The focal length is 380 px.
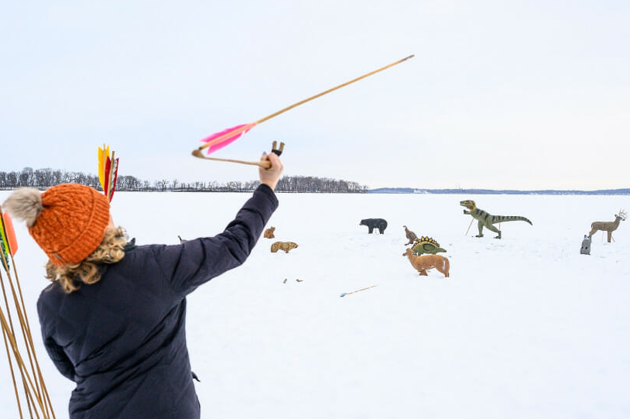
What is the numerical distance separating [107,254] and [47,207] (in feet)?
0.75

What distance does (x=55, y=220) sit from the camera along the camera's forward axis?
3.78 ft

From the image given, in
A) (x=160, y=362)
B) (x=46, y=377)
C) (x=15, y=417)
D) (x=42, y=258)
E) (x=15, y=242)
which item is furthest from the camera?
(x=42, y=258)

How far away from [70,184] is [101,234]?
20cm

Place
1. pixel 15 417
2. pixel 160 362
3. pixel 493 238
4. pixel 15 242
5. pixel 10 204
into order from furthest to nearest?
1. pixel 493 238
2. pixel 15 417
3. pixel 15 242
4. pixel 160 362
5. pixel 10 204

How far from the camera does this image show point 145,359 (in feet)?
4.19

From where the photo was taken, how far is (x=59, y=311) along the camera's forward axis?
1193 millimetres

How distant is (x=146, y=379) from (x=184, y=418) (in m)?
0.22

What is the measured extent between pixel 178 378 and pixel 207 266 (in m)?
0.46

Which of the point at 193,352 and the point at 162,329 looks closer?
the point at 162,329

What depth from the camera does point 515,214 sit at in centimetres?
2516

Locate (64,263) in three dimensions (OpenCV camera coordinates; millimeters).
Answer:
(-747, 163, 1177)

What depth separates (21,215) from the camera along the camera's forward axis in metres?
1.12

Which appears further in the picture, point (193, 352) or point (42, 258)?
point (42, 258)

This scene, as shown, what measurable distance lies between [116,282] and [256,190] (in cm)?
53

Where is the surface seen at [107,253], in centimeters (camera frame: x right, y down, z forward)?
(-62, 13, 118)

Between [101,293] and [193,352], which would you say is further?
[193,352]

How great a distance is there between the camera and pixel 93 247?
117cm

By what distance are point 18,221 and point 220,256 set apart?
0.57 m

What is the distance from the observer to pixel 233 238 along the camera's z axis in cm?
129

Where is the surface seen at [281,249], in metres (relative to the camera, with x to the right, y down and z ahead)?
(-0.90, 1.09, 10.42)

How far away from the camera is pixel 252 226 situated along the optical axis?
1.33m

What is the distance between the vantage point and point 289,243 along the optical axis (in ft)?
33.6
